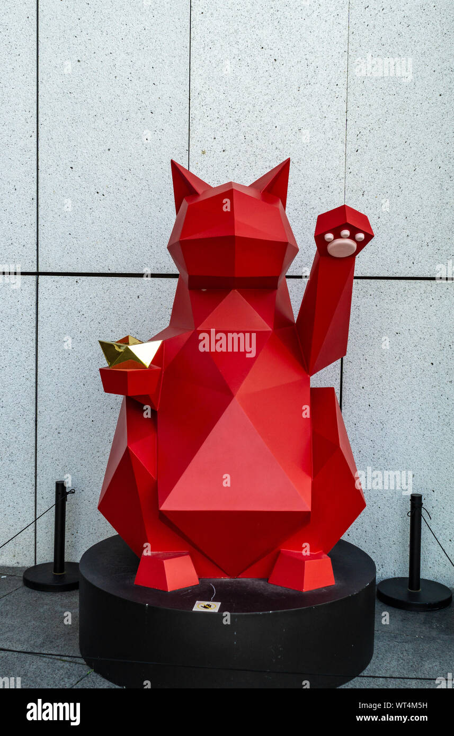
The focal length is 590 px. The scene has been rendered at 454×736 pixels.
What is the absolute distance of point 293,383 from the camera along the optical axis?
253 centimetres

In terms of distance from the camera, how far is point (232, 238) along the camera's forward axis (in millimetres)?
2379

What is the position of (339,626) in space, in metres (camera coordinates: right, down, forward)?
(0.43, 0.98, 2.25)

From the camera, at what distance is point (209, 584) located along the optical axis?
2.39 metres

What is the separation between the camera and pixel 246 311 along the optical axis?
2.55m

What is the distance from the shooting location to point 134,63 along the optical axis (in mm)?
3611

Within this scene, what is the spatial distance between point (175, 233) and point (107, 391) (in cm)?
75

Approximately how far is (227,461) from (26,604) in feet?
5.22

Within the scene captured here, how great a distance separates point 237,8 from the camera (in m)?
3.55

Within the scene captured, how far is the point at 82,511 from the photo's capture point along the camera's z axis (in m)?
3.73

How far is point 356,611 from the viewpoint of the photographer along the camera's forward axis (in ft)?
7.58

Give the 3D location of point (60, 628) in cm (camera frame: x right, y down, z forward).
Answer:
(-81, 127, 287)

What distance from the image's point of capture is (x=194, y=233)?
2463 mm

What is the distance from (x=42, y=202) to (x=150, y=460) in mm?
2079

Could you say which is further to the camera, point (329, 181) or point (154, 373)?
point (329, 181)

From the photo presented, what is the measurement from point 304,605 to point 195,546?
0.50 metres

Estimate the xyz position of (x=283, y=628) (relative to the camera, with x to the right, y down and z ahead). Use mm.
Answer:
(203, 945, 2137)

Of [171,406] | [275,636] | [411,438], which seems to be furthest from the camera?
[411,438]

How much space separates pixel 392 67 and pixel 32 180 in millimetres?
2298

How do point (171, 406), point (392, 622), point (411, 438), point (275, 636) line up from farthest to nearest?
point (411, 438), point (392, 622), point (171, 406), point (275, 636)

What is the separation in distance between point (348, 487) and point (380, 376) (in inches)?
48.0

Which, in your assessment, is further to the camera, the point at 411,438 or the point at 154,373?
the point at 411,438
